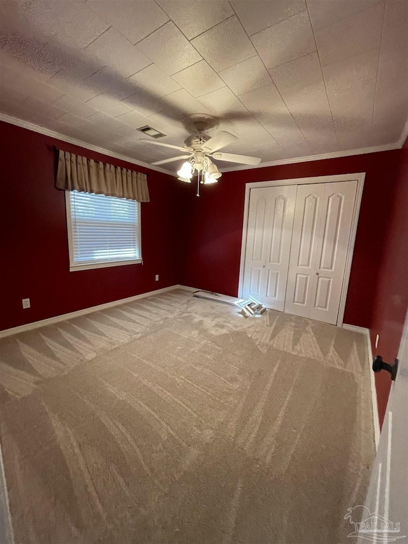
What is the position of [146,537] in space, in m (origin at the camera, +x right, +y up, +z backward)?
(-0.26, -1.21, -1.00)

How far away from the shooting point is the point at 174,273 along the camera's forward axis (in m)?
5.04

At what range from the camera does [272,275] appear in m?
3.86

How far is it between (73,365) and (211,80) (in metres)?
2.80

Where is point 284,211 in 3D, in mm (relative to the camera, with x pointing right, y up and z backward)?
(1320, 999, -3629)

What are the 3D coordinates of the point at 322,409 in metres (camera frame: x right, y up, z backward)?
(0.95, -1.10, -1.75)

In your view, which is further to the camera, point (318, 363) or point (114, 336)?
point (114, 336)

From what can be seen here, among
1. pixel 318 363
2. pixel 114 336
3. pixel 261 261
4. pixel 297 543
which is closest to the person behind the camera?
pixel 297 543

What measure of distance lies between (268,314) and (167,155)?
307cm

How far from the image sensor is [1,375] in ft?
6.51

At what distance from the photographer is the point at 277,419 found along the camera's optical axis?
1650 mm

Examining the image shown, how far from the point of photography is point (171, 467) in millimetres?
1300

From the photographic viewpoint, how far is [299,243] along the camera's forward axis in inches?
139

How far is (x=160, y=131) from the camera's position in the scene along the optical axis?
2.60 metres

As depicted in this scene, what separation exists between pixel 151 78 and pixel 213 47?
0.57m

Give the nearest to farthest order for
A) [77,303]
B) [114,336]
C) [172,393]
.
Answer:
[172,393], [114,336], [77,303]

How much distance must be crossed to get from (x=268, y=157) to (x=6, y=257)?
150 inches

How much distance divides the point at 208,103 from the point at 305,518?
2.94 metres

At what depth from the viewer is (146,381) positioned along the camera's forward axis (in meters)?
2.01

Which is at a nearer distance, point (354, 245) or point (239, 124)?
point (239, 124)

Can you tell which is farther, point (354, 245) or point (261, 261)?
point (261, 261)

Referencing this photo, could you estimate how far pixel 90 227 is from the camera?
3.37 m

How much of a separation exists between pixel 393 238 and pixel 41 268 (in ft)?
13.6
